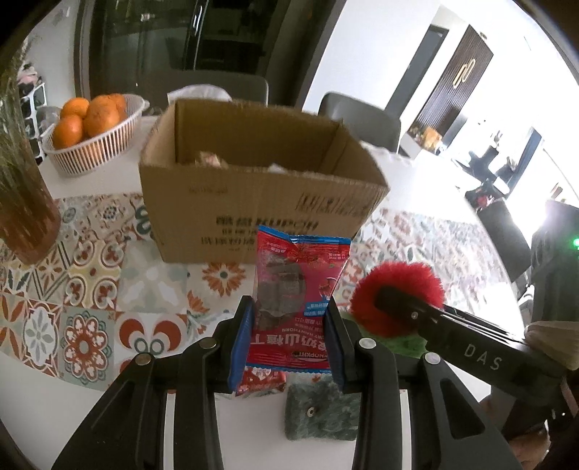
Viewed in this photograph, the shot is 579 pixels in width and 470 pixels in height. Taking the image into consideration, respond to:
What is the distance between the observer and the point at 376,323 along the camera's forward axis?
0.134m

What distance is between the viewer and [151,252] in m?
0.252

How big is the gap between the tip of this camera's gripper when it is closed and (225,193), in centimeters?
9.9

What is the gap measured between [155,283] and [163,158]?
0.476 feet

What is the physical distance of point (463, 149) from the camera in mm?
2403

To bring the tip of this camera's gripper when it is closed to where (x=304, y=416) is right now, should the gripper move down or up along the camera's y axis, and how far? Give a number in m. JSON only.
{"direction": "down", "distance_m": 0.132}

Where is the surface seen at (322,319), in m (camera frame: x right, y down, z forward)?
(0.018, 0.036, 0.105)

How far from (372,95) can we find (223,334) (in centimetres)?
166.2

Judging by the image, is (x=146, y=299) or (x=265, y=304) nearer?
(x=265, y=304)

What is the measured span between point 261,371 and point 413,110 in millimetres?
3104

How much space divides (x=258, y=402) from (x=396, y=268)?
192 millimetres

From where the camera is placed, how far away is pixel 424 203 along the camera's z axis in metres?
0.534

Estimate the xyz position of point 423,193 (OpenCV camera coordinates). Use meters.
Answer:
(0.416, -0.159, 0.571)

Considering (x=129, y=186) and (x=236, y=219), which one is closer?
(x=236, y=219)

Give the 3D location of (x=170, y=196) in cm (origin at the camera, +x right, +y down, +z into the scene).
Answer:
(-9.5, -4.0, 16.1)

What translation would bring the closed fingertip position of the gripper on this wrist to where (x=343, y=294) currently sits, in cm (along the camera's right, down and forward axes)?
(7.9, 3.3, 16.8)

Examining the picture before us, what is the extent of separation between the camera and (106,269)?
0.711 ft

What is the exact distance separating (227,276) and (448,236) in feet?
1.819

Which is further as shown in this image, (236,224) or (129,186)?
(129,186)

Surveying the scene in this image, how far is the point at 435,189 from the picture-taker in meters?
0.625

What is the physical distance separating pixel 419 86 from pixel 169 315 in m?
3.228

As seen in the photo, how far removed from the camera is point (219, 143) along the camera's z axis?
272 millimetres

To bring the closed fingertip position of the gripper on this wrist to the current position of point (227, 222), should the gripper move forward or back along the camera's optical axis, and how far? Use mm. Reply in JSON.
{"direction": "forward", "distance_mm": 72}

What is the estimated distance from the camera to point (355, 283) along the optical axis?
31.5 centimetres

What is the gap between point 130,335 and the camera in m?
0.189

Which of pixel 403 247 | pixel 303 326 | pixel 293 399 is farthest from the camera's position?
pixel 403 247

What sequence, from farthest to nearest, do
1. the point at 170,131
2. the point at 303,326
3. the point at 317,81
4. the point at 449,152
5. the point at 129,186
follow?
the point at 449,152 > the point at 317,81 > the point at 129,186 > the point at 170,131 > the point at 303,326
